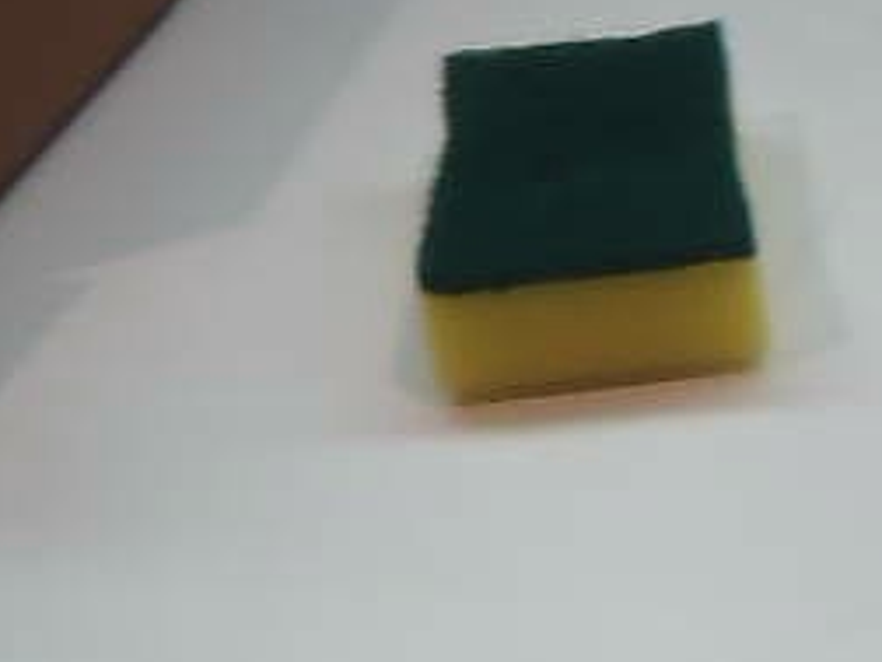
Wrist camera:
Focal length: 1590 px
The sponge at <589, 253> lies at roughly 318 mm from the camera.
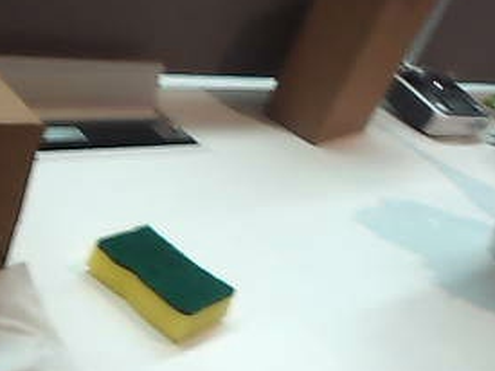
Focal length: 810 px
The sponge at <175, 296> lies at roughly 621 mm from the camera.
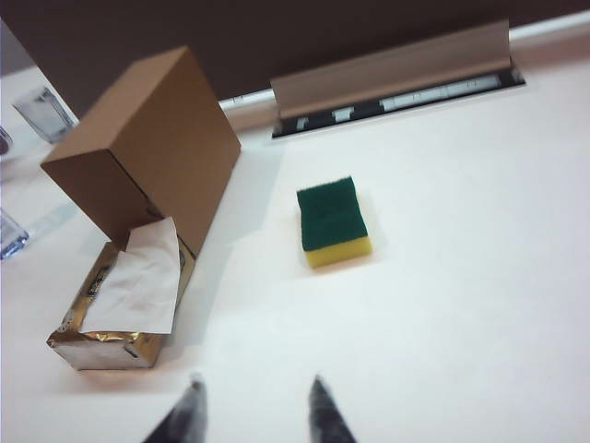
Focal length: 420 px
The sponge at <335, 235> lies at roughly 438 mm from the camera.
